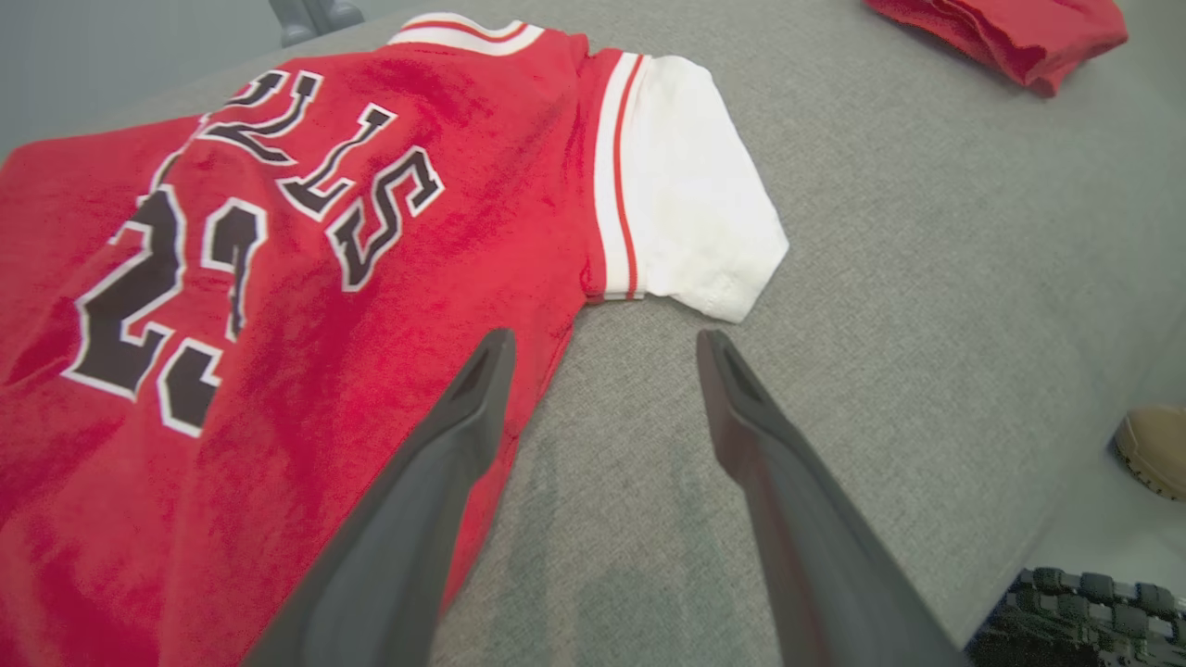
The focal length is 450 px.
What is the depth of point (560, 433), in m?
0.169
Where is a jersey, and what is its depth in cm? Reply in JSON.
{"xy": [273, 253], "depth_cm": 13.5}
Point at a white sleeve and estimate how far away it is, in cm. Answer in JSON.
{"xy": [706, 230], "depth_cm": 19.7}
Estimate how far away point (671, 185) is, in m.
0.212
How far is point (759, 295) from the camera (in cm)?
20.2
